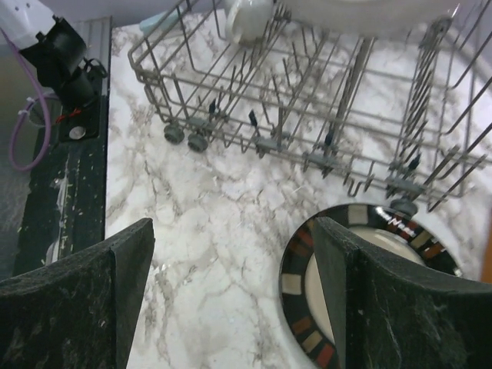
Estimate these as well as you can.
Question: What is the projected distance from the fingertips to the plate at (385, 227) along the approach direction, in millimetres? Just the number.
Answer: 131

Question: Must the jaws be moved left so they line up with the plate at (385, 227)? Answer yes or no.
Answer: no

